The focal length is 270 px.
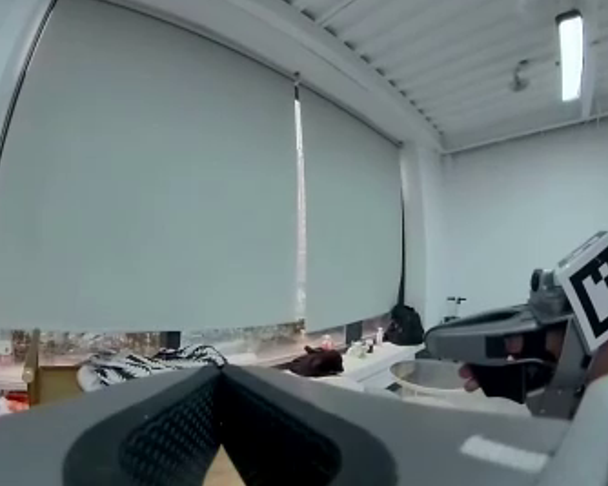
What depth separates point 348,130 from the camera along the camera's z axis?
2.439 metres

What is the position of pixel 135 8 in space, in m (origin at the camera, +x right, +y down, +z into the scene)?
(-0.849, -1.365, 1.041)

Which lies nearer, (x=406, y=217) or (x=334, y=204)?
(x=334, y=204)

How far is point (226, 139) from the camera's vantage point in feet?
4.797

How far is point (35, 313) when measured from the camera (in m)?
0.729

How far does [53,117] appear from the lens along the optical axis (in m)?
0.782

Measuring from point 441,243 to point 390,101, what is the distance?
71.64 inches

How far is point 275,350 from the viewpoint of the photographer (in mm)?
1902

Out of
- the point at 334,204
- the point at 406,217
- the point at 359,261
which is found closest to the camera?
the point at 334,204

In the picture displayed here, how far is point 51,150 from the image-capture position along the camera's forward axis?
0.786m

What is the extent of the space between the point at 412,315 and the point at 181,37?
3100 millimetres

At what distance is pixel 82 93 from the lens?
2.867ft

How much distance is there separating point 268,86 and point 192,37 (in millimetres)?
615

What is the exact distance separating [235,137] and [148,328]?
1163 millimetres

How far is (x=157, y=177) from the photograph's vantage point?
115.3 cm

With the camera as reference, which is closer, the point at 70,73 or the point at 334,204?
the point at 70,73

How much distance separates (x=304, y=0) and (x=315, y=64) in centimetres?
47.6

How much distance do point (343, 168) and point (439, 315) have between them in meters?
2.231

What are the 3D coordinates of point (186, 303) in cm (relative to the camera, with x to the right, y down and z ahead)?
(-56.2, 30.6, 124.3)

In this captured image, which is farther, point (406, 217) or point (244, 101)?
point (406, 217)

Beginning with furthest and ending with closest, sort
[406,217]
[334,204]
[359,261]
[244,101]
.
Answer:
[406,217], [359,261], [334,204], [244,101]

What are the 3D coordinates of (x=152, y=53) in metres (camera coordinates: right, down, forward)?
(-0.755, -1.047, 1.130)

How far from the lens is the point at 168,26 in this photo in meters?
1.203
